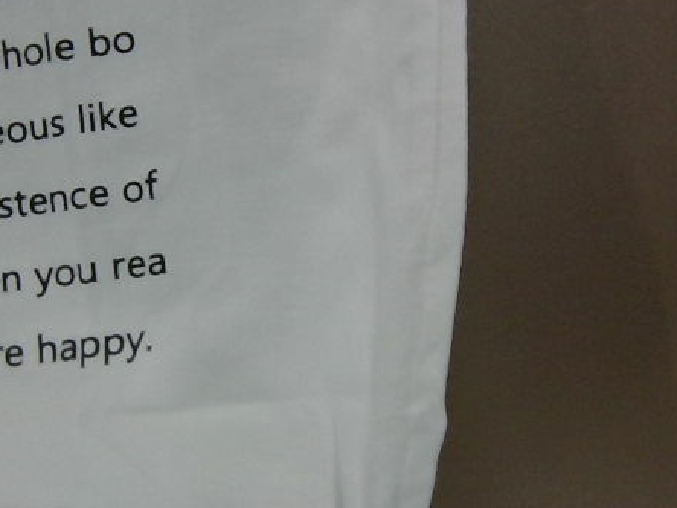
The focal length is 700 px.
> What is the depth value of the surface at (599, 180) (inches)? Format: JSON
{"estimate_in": 8.0}
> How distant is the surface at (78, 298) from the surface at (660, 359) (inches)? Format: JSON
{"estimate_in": 6.7}
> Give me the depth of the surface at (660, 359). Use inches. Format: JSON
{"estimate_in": 8.0}
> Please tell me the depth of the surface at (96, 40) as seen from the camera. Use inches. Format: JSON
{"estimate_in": 8.2}
